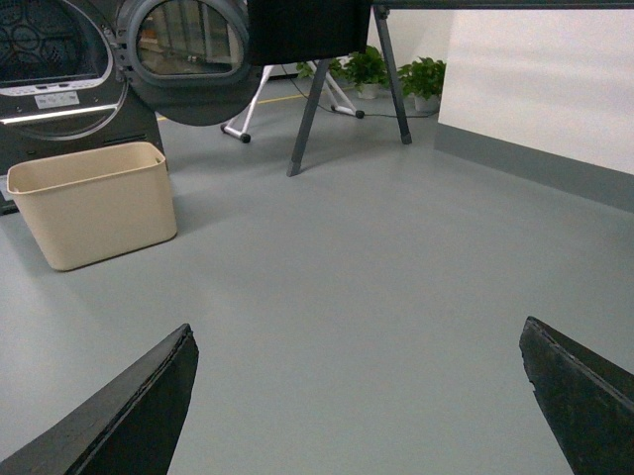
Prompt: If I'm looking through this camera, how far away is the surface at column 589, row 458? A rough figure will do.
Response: about 8 centimetres

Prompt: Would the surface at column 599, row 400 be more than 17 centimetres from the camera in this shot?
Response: no

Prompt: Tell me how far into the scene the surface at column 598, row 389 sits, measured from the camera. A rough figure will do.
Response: about 7 centimetres

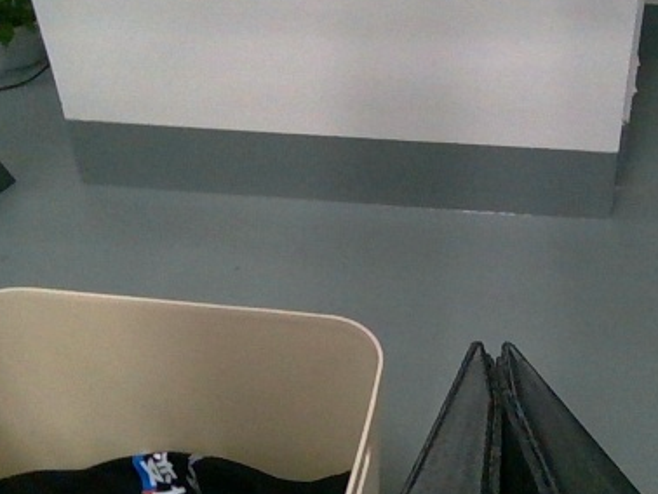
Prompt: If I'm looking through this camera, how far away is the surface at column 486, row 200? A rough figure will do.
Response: about 109 centimetres

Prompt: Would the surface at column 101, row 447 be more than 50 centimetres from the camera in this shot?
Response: yes

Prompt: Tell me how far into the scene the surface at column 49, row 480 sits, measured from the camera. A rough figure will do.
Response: about 64 centimetres

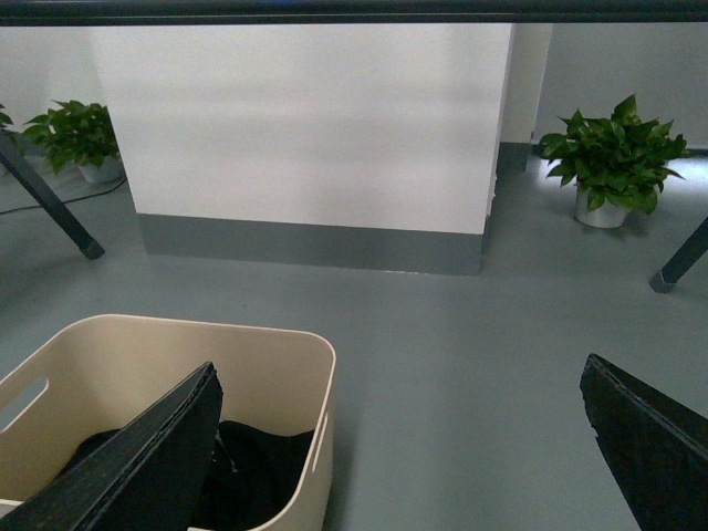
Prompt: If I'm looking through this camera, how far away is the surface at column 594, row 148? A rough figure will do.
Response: about 124 centimetres

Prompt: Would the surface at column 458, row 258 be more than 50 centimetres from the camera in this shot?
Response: yes

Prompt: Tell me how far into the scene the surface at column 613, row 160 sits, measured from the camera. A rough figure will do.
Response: about 122 centimetres

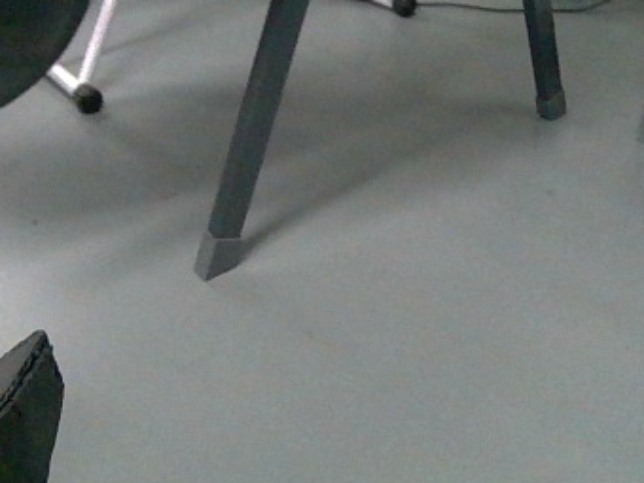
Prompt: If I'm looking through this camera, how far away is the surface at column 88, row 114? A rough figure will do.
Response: about 129 centimetres

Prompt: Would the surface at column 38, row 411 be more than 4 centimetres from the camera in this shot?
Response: yes

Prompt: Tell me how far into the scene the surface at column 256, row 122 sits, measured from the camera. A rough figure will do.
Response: about 79 centimetres

